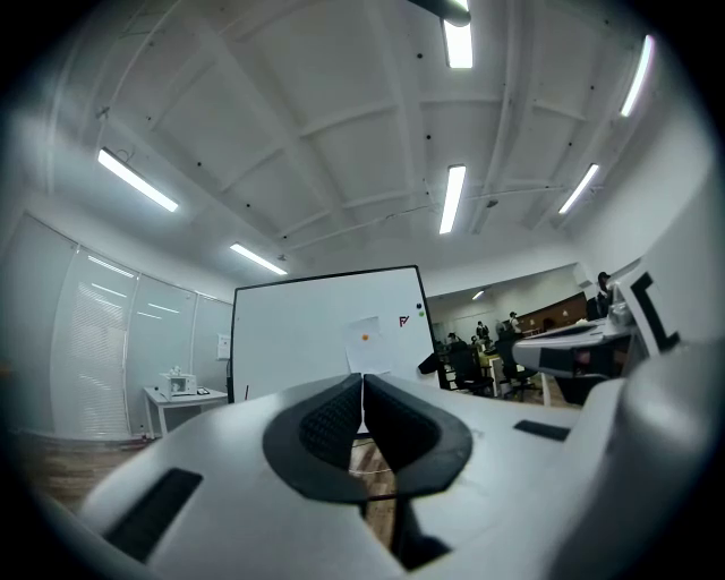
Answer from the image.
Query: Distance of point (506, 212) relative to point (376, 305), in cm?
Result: 459
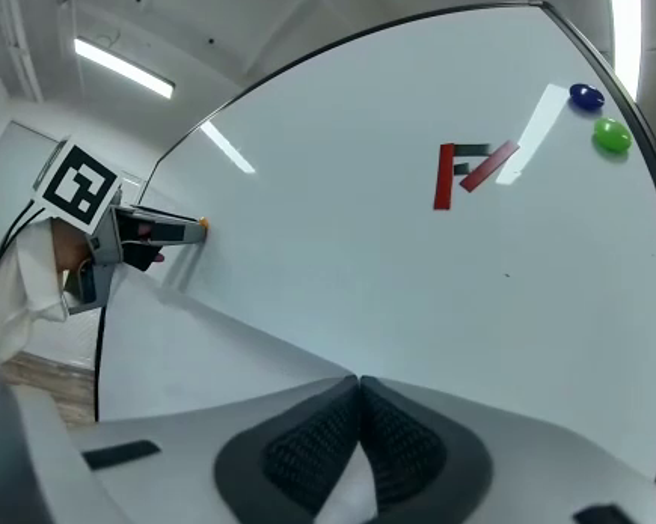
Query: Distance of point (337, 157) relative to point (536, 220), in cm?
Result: 17
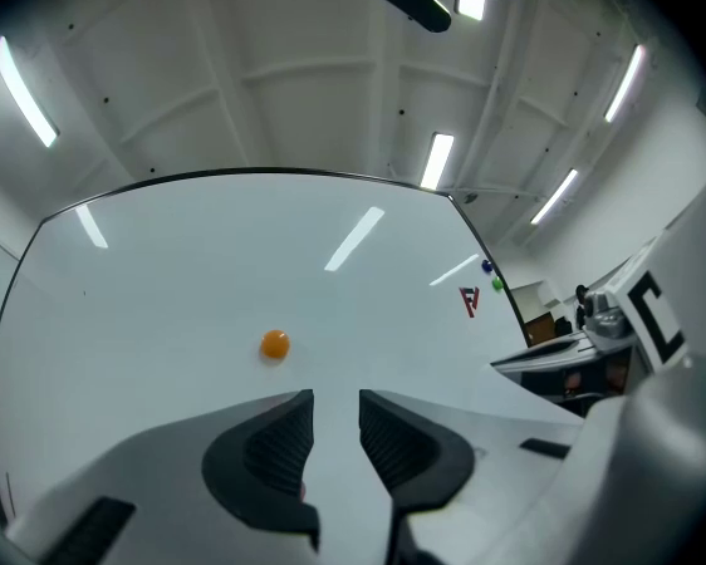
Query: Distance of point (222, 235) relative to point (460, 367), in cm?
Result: 39
